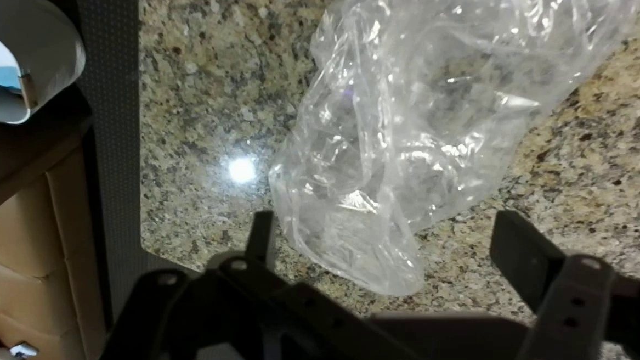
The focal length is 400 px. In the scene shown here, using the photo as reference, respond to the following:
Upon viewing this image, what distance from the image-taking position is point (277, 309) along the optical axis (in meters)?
0.089

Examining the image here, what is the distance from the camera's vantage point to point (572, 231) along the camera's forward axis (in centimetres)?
36.4

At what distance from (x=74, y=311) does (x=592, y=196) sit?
8.319 ft

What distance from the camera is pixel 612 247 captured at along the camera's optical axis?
0.365 m

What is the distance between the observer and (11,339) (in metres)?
2.307

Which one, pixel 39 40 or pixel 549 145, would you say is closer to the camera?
pixel 549 145

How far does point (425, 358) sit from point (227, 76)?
31.5 centimetres

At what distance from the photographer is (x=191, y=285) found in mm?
109

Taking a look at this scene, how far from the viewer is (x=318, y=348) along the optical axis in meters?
0.080

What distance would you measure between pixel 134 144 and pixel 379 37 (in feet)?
5.479

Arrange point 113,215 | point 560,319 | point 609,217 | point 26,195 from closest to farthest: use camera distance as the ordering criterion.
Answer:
point 560,319 < point 609,217 < point 26,195 < point 113,215

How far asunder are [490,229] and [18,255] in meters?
1.971

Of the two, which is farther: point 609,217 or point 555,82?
point 609,217

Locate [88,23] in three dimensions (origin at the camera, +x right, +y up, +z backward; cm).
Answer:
(-82.7, 55.8, -142.7)

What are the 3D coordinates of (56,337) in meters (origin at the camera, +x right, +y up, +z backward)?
(-1.431, -0.856, -2.136)

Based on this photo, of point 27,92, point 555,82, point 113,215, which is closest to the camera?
point 555,82

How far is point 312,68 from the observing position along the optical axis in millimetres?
329

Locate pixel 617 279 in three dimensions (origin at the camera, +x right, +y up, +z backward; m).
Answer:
(0.087, -0.029, -0.120)

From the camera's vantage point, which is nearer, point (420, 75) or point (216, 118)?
point (420, 75)

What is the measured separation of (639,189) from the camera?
1.068 ft

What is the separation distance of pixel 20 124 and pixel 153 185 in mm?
1373

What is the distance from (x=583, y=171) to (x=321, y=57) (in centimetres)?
22.8

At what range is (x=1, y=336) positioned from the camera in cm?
231.0
